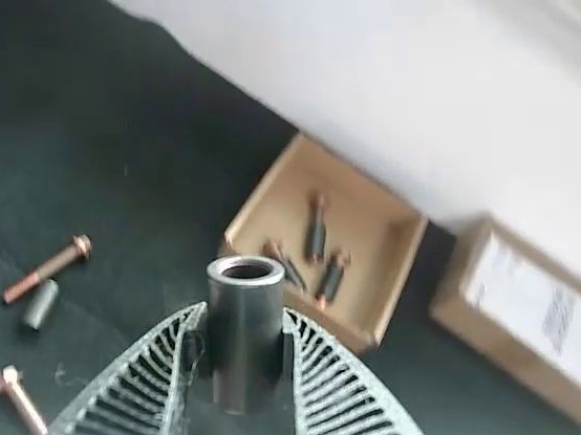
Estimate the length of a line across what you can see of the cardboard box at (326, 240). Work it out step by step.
Real span ≈ 16.6 cm
Endpoints: (255, 190), (400, 291)
Span in pixels = √((400 − 255)² + (291 − 190)²) = 177 px
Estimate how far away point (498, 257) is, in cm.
48.4
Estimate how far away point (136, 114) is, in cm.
50.5
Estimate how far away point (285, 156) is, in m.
0.494
